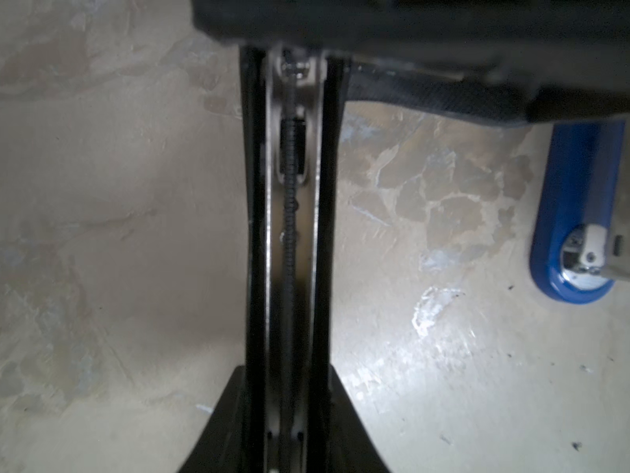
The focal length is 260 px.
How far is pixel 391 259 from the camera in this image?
13.1 cm

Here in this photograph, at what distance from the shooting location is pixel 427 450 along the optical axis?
141 mm

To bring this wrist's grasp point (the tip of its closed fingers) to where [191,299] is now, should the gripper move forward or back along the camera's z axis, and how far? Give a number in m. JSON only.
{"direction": "forward", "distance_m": 0.022}

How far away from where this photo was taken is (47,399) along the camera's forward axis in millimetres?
109

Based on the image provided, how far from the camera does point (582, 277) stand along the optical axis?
0.14 meters

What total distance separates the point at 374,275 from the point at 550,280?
81 mm

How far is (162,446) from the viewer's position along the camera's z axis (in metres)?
0.12

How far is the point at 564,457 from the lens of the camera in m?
0.15

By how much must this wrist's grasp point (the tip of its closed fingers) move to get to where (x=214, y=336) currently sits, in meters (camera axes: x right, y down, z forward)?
(-0.035, -0.005, 0.025)

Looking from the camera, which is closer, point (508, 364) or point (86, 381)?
point (86, 381)

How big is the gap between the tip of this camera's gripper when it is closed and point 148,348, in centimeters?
6.8

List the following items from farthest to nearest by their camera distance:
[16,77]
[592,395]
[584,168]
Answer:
[592,395]
[584,168]
[16,77]

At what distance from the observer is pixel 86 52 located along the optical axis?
0.10 metres

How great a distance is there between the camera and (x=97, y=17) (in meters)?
0.10

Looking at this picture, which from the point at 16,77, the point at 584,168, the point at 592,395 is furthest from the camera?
the point at 592,395

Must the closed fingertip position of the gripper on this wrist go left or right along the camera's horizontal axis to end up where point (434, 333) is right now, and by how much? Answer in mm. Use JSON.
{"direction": "right", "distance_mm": 69}

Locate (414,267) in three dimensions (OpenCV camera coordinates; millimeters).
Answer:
(46, 13, 134)

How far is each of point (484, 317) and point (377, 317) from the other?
5.4cm

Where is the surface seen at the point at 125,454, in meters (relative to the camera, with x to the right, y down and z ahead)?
(-0.089, 0.096, 0.117)

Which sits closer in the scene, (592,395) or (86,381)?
(86,381)

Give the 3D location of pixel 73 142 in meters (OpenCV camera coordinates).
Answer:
(-0.107, -0.039, 0.104)

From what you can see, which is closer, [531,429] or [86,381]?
[86,381]

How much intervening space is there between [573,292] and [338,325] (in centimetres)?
10.9

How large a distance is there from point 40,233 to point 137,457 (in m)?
0.11

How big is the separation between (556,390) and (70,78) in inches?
10.56

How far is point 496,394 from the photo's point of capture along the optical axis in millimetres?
145

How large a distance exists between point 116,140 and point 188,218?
4.5cm
